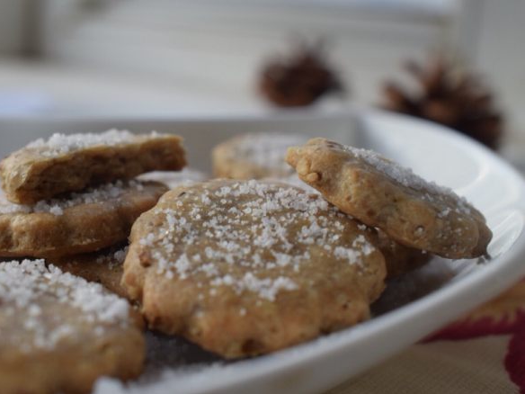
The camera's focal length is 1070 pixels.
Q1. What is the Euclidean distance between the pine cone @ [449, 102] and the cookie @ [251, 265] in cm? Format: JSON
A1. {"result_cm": 33.0}

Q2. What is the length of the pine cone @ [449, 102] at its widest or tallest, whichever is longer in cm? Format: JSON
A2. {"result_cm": 6.1}

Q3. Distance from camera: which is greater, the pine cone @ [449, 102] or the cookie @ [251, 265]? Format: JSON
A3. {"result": "pine cone"}

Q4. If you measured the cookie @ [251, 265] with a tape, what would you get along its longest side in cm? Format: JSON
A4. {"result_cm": 5.5}

